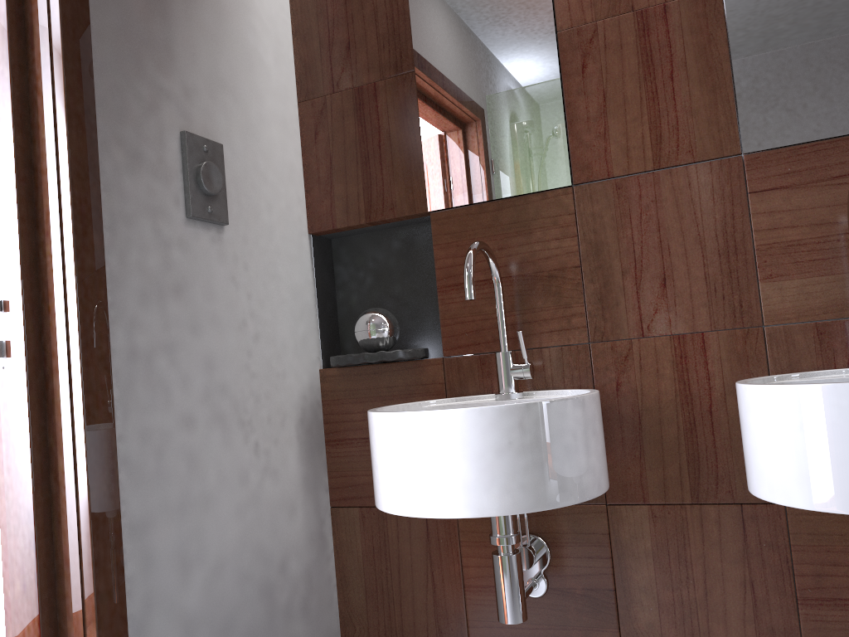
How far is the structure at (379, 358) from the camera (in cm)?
165.0
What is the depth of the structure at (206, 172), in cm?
140.5
